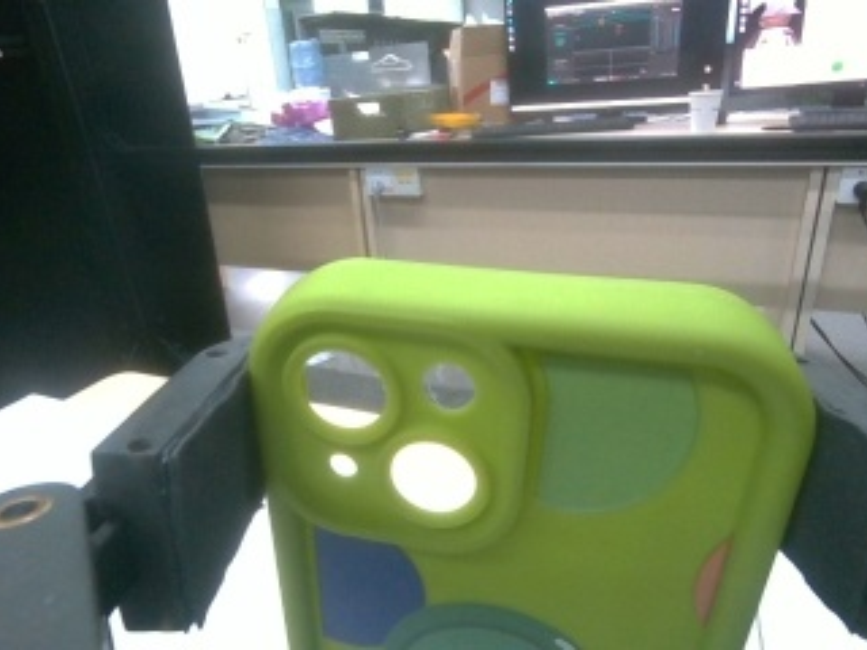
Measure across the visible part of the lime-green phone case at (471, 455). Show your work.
Real size ≈ 7.7 cm
Endpoints: (266, 455), (806, 455)
Apparent size = 806 - 266 = 540 px
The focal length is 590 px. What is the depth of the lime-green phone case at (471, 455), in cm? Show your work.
Depth = focal length × real size / apparent size = 590 × 7.7 / 540 = 8.4 cm
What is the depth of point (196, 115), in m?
1.985
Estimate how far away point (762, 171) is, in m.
1.372
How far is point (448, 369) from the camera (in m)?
0.082
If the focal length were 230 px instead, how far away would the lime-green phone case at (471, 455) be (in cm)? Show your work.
Depth = focal length × real size / apparent size = 230 × 7.7 / 540 = 3.3 cm
